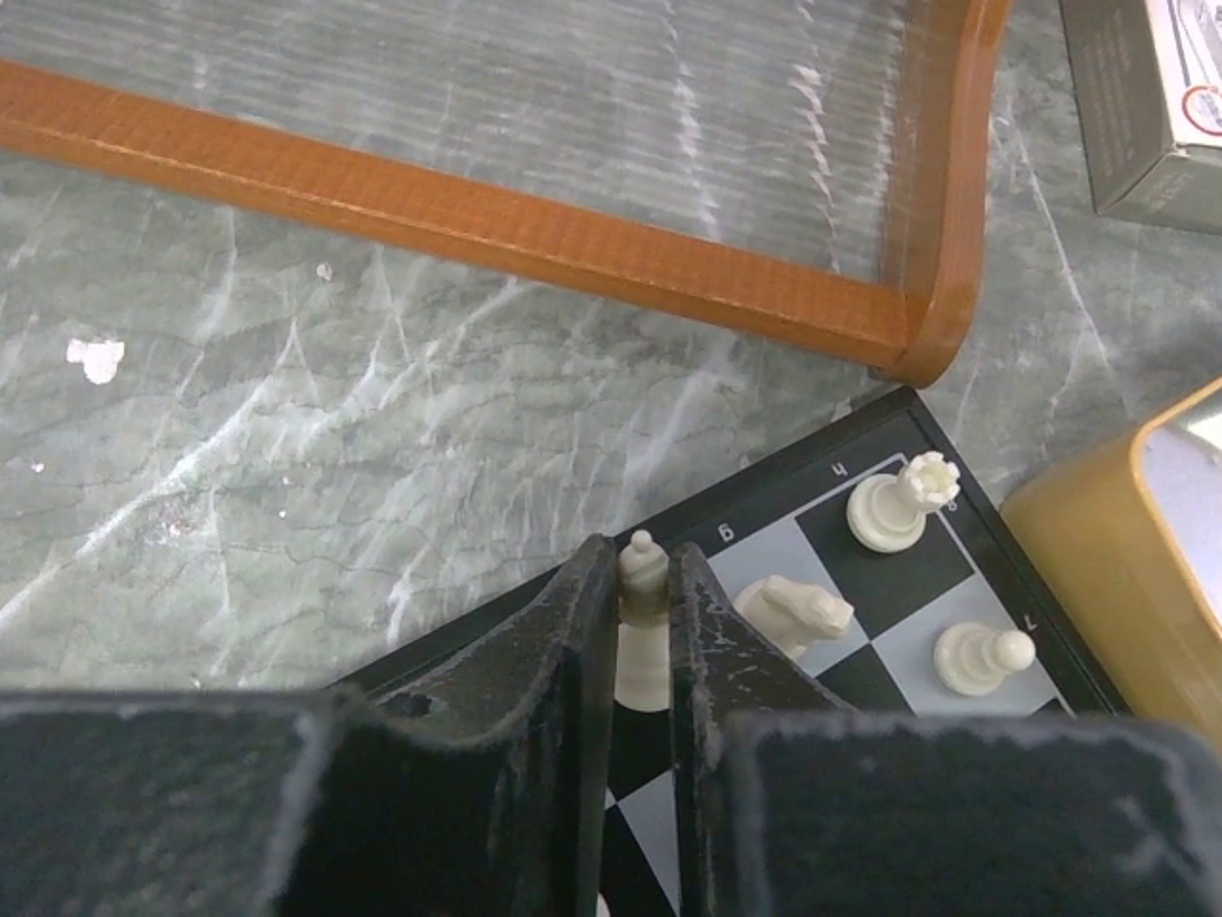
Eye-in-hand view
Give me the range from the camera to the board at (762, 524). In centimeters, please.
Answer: The board at (762, 524) sits about 18.4 centimeters away.
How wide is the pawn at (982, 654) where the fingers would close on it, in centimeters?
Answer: Probably around 1.5 centimeters.
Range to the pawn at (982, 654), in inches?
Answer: The pawn at (982, 654) sits about 6.7 inches away.
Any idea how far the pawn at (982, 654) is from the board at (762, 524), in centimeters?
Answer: The distance is about 5.3 centimeters.
